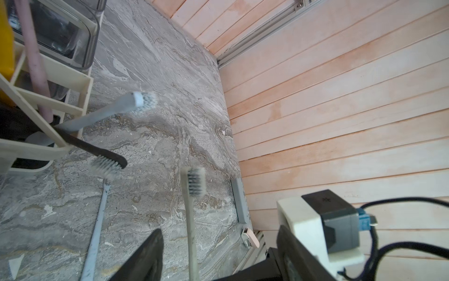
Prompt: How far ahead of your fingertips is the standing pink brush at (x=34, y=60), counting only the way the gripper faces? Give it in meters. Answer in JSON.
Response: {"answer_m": 0.076}

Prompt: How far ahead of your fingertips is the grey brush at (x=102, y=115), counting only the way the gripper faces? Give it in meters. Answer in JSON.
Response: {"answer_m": 0.046}

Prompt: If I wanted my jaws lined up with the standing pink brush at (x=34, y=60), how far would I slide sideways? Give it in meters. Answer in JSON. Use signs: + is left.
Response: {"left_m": 0.146}

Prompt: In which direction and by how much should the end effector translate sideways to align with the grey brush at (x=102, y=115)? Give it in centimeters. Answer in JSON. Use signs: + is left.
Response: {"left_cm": 8.4}

